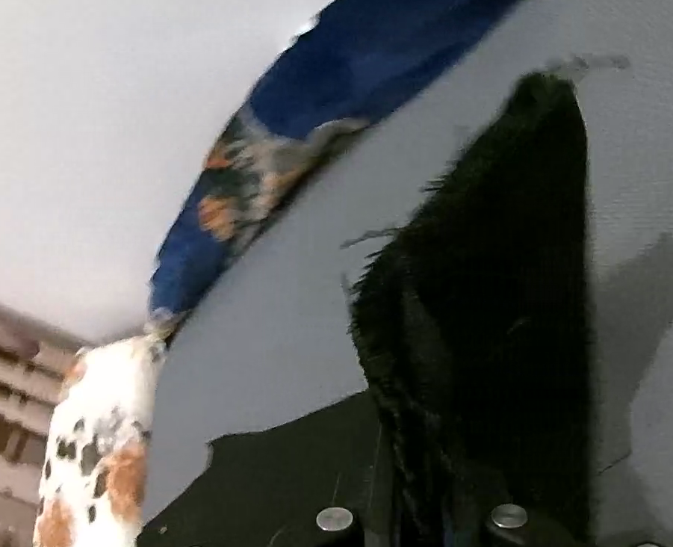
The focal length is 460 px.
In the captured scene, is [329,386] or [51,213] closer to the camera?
[329,386]

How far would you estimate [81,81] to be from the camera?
567 mm

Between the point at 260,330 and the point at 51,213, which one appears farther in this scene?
the point at 51,213

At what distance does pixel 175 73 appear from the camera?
1.863 feet

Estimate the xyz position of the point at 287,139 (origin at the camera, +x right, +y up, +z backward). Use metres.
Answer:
(-0.059, 0.152, -0.509)

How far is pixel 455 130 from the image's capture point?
0.352m

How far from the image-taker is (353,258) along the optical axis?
40.2 cm

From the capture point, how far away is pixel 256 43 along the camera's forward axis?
1.727ft

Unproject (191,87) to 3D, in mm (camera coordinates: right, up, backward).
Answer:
(-208, 257, -584)

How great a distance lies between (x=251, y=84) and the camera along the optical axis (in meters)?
0.576

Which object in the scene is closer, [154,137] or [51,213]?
[154,137]

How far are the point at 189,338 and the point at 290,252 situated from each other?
37.2cm

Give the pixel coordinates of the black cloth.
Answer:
[493, 311]

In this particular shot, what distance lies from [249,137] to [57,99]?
1.166 ft

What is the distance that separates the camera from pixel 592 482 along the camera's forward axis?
0.515 ft

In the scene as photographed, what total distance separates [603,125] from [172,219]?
736 millimetres

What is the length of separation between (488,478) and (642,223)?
16.6 cm

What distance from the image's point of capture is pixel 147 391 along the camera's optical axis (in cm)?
89.4
